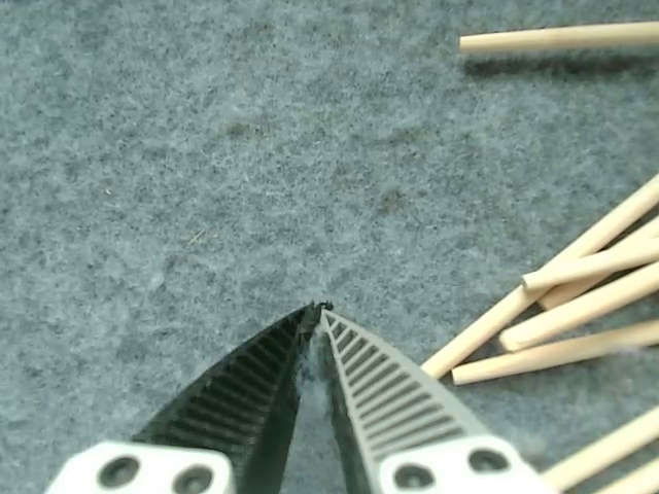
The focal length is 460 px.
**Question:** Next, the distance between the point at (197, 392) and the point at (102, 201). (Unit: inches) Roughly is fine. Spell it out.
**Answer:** three inches

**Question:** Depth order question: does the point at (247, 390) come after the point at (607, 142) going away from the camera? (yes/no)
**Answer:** no

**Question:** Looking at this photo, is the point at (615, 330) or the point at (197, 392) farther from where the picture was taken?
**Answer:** the point at (615, 330)

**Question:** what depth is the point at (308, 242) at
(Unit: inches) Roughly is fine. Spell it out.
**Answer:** five inches

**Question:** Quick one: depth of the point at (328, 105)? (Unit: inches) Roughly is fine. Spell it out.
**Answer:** five inches

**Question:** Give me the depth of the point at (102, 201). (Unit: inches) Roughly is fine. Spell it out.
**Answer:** six inches

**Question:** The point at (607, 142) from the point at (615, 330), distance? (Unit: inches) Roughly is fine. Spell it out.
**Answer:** two inches

